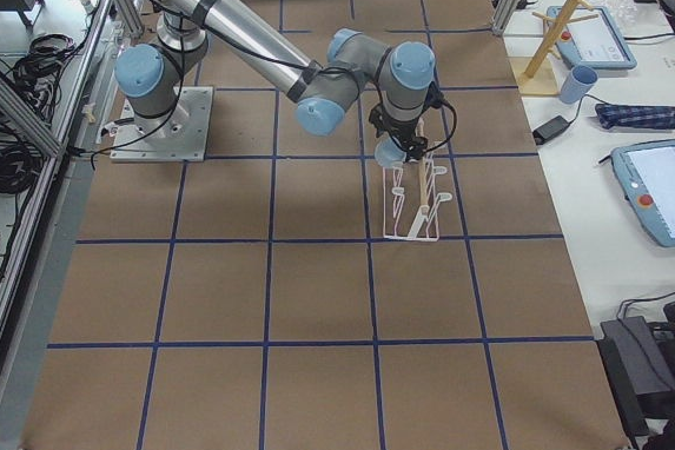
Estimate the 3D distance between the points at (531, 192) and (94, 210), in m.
1.12
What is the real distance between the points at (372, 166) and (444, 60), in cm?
45.3
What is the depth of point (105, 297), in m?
1.00
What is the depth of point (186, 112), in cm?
120.2
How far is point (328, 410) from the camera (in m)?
0.88
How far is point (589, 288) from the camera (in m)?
1.08
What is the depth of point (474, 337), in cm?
94.6
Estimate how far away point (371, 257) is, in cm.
103.9
